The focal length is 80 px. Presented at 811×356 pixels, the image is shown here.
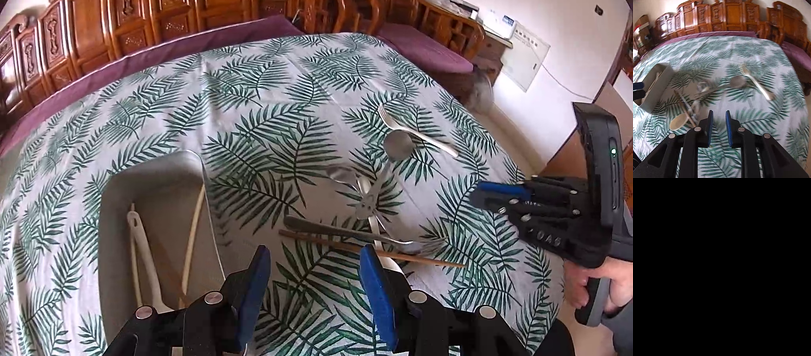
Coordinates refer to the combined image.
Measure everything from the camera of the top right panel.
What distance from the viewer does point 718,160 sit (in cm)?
13.0

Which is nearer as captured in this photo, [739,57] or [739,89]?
[739,89]

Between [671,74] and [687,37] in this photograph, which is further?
[687,37]

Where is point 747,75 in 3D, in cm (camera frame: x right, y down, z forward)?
(8.3, -4.3, 26.3)

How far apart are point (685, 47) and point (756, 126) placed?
0.562 m

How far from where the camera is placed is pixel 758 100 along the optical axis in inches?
8.20

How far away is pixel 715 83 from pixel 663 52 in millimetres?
596

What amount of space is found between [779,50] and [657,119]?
665 millimetres

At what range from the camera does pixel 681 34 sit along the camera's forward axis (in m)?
1.139

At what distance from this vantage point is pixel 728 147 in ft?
0.480

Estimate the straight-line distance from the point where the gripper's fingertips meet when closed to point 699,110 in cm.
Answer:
9.6

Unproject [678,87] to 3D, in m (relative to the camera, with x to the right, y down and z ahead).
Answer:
(-0.146, -0.006, 0.260)

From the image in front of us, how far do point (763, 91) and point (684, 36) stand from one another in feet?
5.006

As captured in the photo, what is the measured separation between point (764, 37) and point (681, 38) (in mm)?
1211

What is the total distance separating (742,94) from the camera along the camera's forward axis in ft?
0.740

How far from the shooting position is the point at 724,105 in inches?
8.30

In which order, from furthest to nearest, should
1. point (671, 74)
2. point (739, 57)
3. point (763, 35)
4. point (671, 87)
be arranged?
point (763, 35), point (739, 57), point (671, 74), point (671, 87)

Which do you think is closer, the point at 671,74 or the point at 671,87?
the point at 671,87

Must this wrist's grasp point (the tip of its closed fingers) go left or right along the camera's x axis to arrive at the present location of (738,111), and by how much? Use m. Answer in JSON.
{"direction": "right", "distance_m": 0.044}

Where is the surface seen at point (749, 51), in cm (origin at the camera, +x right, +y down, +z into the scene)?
(13.1, -17.6, 36.0)

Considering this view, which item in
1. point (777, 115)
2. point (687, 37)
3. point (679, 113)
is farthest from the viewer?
point (687, 37)

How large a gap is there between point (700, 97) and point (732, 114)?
102 millimetres

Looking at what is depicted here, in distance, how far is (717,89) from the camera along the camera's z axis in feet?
0.791

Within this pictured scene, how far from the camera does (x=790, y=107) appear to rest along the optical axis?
18.2 centimetres

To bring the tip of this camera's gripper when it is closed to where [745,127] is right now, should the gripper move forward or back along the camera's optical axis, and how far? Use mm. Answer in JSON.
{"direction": "forward", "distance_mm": 43}

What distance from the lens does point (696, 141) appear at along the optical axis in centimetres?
5.9

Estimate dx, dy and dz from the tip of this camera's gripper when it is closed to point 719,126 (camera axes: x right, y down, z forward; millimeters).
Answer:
(-3, 44, 50)
